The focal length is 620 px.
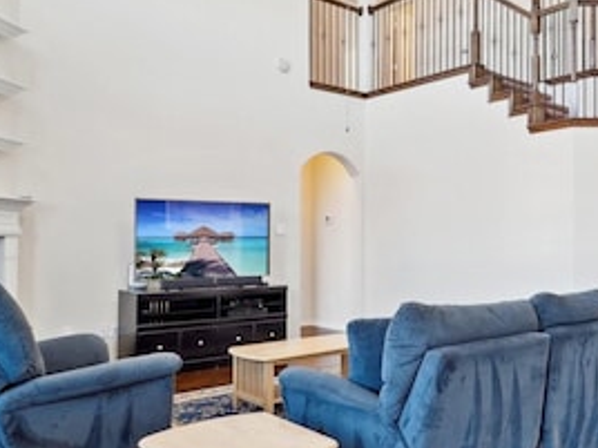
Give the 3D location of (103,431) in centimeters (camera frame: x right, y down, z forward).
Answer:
(-83, 92, 290)

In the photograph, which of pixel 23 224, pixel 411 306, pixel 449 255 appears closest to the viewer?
pixel 411 306

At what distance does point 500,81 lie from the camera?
246 inches

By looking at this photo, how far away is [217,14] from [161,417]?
14.8ft

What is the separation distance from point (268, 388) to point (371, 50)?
490 cm

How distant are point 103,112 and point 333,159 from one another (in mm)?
3090

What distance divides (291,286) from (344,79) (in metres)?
2.64

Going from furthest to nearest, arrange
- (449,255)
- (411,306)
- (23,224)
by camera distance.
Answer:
(449,255) > (23,224) > (411,306)

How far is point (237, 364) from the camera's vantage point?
4.37 meters

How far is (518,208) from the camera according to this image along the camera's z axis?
5651mm

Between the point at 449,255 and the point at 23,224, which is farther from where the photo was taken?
the point at 449,255

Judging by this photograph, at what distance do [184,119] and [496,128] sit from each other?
9.90 feet

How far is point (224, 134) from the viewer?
6.46 metres

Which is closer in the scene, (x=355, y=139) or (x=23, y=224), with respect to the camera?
(x=23, y=224)

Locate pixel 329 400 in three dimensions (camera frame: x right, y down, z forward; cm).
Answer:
(14, 70, 244)

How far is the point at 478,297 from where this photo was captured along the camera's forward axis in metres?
6.02

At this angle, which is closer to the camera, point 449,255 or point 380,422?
point 380,422

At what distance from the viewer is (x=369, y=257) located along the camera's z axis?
23.7 ft

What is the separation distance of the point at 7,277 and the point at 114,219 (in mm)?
1034

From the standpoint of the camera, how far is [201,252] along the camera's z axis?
6.09 meters

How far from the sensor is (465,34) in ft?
23.6

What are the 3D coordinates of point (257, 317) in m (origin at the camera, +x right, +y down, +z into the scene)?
(-0.33, 0.89, 5.91)

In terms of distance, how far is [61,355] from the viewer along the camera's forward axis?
3585mm
